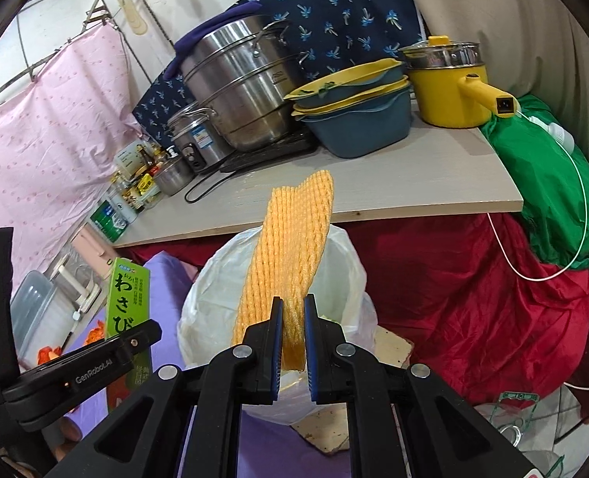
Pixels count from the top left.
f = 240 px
how far the spot at pixel column 370, row 135 from the spot at pixel column 235, row 160
[centimeters] A rough figure will do.
=> 36 cm
How far from the camera would you say the spot at pixel column 256, row 370 is (centimeters)? A rough figure will do.
=> 7 cm
When you look at this photo, can you tell me which of the two, the spot at pixel column 210, row 284 or the spot at pixel column 432, row 320, is positioned farther away from the camera that took it?
=> the spot at pixel column 432, row 320
